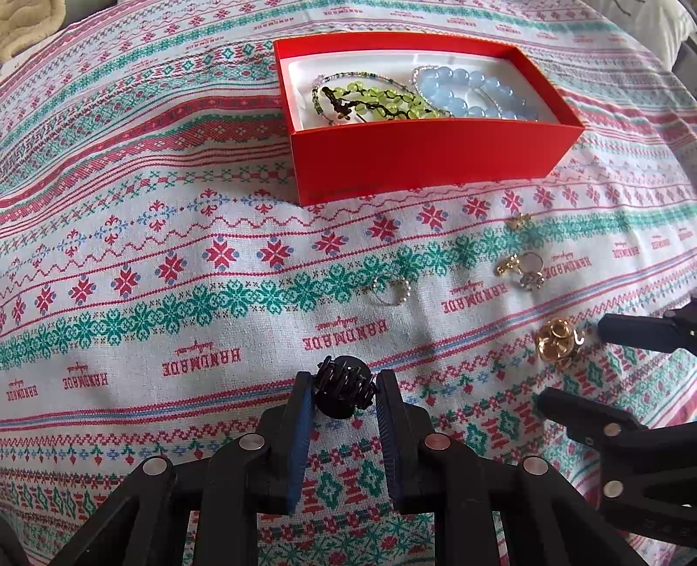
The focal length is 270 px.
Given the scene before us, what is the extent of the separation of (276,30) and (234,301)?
0.27 metres

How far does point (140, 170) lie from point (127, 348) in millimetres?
106

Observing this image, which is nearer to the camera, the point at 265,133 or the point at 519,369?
the point at 519,369

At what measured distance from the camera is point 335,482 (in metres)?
0.12

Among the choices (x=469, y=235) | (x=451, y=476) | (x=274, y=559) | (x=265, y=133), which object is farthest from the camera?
(x=265, y=133)

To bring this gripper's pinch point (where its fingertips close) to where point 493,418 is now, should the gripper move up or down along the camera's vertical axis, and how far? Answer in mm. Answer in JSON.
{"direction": "down", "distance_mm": 25}

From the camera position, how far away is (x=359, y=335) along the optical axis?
148mm

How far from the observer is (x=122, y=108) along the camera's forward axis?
17.4 cm

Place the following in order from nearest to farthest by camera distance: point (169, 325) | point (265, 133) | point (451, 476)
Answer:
point (451, 476) < point (169, 325) < point (265, 133)

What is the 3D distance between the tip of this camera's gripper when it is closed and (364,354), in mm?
18

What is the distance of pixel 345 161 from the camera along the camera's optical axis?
0.14m

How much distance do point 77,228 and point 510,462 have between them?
271 mm

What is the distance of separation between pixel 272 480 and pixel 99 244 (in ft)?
0.52

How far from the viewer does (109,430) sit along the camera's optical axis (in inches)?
4.53

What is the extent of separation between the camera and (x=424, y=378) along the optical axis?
0.14m

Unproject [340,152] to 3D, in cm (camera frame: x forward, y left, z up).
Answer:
(13.7, 0.4, 6.4)

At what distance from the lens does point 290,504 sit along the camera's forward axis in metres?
0.07

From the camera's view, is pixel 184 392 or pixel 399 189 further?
pixel 399 189

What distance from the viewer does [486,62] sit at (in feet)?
0.56

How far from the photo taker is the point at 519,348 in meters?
0.15

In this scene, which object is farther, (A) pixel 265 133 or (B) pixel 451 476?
(A) pixel 265 133

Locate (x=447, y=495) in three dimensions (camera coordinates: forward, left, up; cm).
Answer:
(6.1, -2.3, -4.7)

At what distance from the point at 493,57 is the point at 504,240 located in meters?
0.15

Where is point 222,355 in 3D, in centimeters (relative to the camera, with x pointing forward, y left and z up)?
(13.4, 5.6, -2.8)

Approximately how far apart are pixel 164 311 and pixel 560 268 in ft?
0.71

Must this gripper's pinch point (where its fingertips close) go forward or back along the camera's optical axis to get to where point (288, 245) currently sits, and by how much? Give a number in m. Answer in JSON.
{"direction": "forward", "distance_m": 0.030}

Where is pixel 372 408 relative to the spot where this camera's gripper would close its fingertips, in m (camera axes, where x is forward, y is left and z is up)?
(0.004, -0.011, -0.016)
